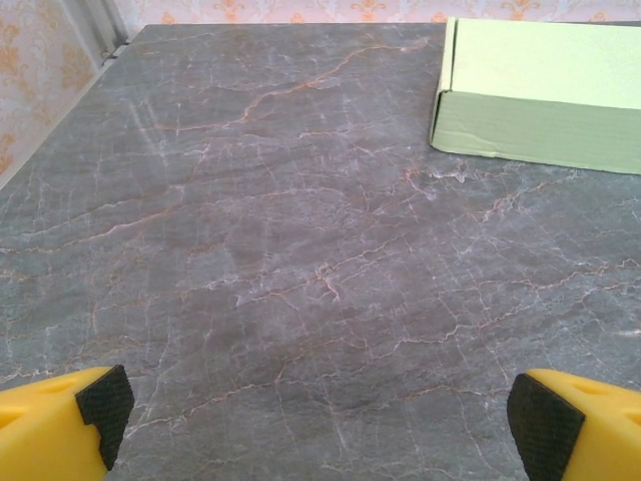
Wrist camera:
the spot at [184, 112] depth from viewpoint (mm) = 305
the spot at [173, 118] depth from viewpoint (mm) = 301
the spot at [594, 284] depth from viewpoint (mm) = 190
